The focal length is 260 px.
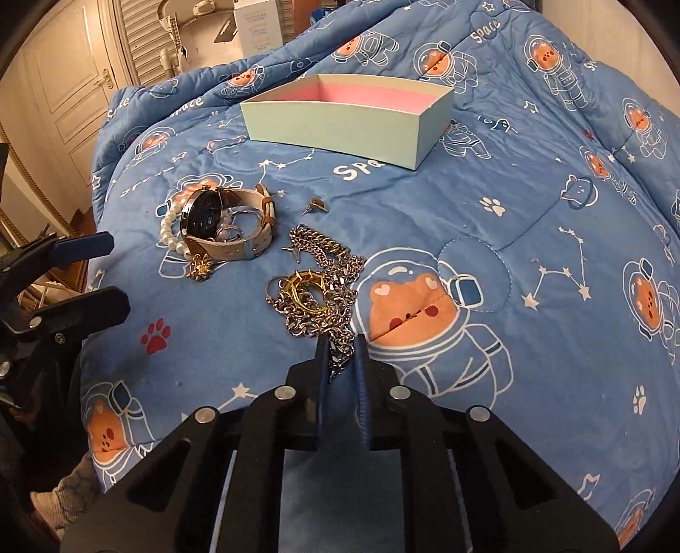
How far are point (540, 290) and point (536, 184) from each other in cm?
12.7

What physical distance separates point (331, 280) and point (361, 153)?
0.428 feet

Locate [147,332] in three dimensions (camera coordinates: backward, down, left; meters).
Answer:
(-0.118, 0.033, 0.110)

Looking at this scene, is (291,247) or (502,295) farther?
(291,247)

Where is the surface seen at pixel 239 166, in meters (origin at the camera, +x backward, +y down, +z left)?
(-0.225, -0.105, 0.097)

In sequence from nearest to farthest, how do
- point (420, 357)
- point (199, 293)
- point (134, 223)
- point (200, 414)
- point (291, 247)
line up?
point (200, 414) → point (420, 357) → point (199, 293) → point (291, 247) → point (134, 223)

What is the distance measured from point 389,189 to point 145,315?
7.38 inches

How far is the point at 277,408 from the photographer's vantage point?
0.070 meters

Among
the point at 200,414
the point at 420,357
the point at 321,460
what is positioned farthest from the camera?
the point at 420,357

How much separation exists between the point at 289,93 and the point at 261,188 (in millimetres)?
204

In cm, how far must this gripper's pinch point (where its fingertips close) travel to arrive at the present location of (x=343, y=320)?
1.4

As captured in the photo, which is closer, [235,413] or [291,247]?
[235,413]

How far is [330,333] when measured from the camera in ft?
0.410

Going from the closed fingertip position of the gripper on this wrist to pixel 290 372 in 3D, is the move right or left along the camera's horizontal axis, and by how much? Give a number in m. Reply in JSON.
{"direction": "left", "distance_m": 0.019}

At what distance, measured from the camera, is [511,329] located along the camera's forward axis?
117mm

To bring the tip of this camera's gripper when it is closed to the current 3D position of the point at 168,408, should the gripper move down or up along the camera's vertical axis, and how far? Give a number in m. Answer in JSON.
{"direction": "down", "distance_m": 0.029}

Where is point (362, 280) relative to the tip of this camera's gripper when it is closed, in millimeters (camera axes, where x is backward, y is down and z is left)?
(-13, -33, -12)

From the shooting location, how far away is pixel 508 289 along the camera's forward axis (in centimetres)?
13.2

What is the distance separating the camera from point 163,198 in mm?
205

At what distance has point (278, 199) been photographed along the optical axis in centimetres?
18.6

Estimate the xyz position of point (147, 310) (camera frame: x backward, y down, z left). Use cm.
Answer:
(-12.8, 2.2, 11.8)

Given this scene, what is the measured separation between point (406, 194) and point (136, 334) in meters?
0.204

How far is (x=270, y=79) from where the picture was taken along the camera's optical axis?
0.364 meters

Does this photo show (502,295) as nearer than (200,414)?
No

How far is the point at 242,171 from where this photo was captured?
217 millimetres

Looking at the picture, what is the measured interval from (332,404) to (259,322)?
0.180 feet

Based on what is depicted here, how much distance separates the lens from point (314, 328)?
0.415ft
